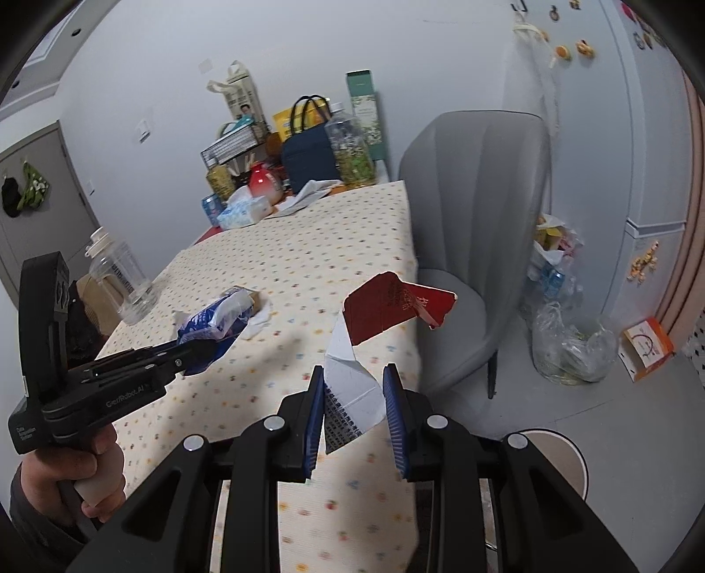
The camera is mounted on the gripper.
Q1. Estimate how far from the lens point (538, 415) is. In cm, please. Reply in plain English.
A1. The estimated depth of point (538, 415) from the camera is 73.0 cm.

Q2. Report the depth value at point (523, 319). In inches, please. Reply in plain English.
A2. Looking through the camera, point (523, 319) is about 41.5 in away.

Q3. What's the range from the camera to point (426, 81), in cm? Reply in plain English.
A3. The estimated depth of point (426, 81) from the camera is 73.1 cm.

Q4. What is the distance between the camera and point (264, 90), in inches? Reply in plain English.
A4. The distance from the camera to point (264, 90) is 31.1 in.

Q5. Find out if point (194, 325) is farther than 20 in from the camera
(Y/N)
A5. N.

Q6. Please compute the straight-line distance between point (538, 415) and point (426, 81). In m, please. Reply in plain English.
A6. In the real scene, point (538, 415) and point (426, 81) are separated by 1.277 m, point to point.

